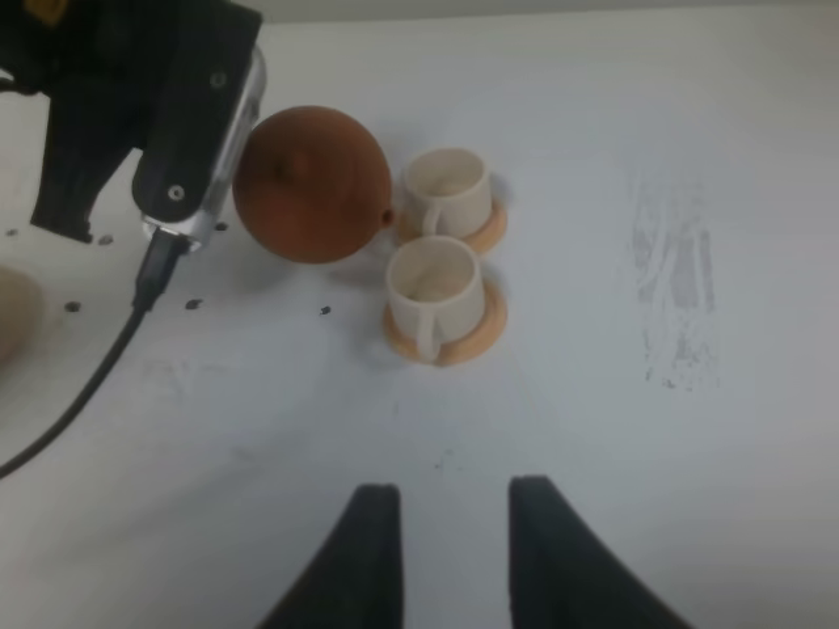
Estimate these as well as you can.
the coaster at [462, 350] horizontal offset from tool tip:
Right by 22 mm
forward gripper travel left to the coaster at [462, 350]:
303 mm
